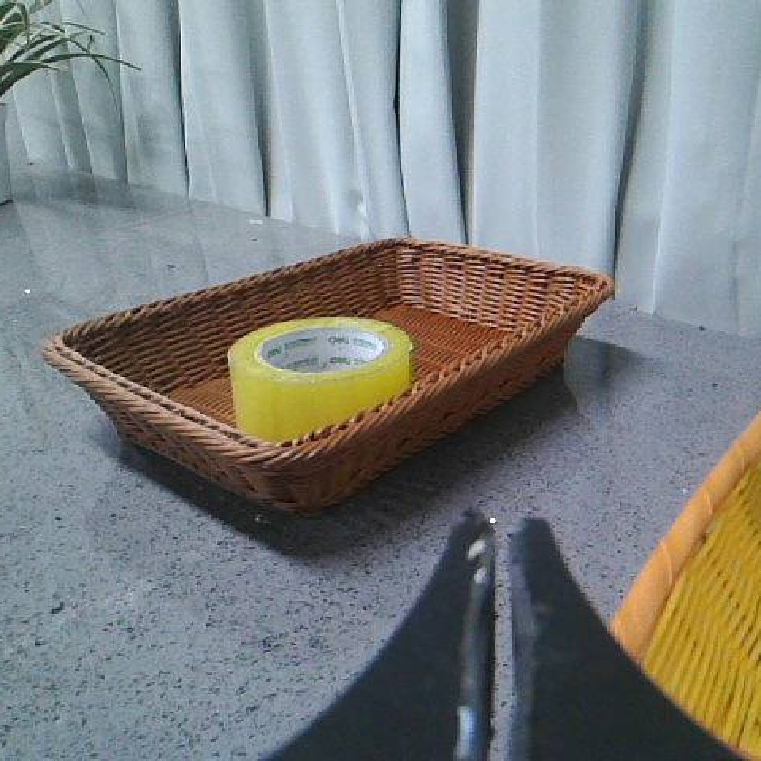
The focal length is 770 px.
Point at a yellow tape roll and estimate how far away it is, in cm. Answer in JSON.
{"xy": [305, 376], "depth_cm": 43.8}
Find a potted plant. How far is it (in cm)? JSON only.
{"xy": [19, 43], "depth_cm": 109.1}
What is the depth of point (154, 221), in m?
1.028
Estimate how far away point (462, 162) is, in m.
0.819
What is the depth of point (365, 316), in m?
0.674
